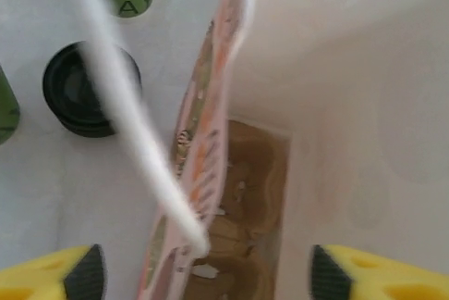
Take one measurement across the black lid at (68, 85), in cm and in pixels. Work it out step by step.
Real size ≈ 8.6 cm
Edge pixels: (56, 54), (88, 136)
Size in the image = √((88 - 56)² + (136 - 54)²) = 88 px
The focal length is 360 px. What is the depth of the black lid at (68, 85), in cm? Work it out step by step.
Depth = focal length × real size / size in the image = 360 × 8.6 / 88 = 35.2 cm
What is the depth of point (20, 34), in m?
0.401
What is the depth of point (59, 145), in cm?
36.1
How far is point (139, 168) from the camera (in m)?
0.361
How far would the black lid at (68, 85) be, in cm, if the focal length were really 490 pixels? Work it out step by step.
Depth = focal length × real size / size in the image = 490 × 8.6 / 88 = 47.9 cm
